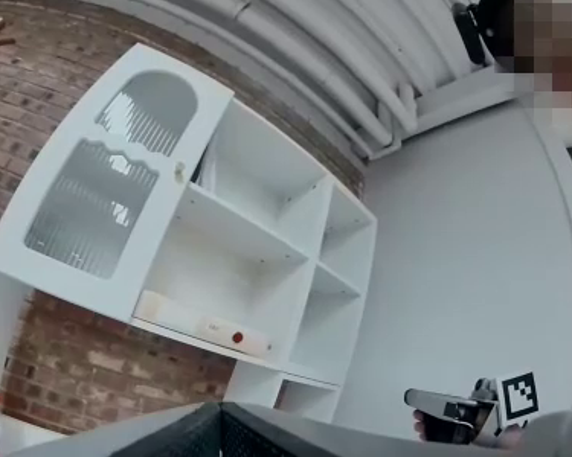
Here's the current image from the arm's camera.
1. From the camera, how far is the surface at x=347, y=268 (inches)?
36.9
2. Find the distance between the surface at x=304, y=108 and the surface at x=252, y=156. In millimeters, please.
831
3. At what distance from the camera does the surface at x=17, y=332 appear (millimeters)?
319
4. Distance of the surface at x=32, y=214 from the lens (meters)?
0.257
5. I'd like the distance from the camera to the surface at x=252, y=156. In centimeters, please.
82.3
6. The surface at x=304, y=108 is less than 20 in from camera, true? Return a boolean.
False
